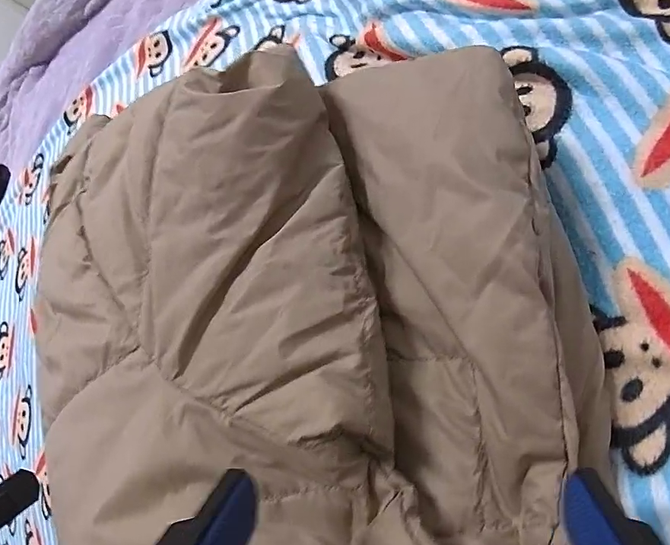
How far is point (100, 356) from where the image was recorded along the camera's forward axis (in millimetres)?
178

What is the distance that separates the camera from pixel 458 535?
0.419 feet

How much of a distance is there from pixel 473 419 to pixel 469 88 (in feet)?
0.387

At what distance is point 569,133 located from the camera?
7.89 inches

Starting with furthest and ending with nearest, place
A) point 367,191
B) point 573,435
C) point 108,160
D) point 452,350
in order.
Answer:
point 108,160 > point 367,191 > point 452,350 > point 573,435

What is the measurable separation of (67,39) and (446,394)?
115.2 cm

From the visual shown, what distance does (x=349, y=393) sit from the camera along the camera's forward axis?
13.8 cm

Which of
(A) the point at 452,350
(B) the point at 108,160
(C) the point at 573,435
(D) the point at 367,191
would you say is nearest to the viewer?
(C) the point at 573,435

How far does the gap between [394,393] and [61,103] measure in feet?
2.632

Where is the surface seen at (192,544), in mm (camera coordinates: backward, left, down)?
(-74, 29, 49)

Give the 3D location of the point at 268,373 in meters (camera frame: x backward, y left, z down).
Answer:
(-0.145, 0.022, 0.031)

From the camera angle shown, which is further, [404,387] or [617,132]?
[617,132]

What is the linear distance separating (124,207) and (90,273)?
37 millimetres

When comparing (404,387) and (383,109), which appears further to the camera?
(383,109)

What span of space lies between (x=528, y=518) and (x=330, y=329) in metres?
0.088

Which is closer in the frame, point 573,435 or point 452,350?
point 573,435

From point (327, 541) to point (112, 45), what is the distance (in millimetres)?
765

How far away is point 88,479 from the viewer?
0.162 meters

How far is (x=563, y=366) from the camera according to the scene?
0.422 ft

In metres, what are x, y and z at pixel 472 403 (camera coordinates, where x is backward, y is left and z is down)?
(-0.141, -0.044, 0.041)

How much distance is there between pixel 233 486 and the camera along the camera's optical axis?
0.095 meters

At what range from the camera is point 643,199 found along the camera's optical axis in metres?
0.171

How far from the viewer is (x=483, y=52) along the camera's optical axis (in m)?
0.166
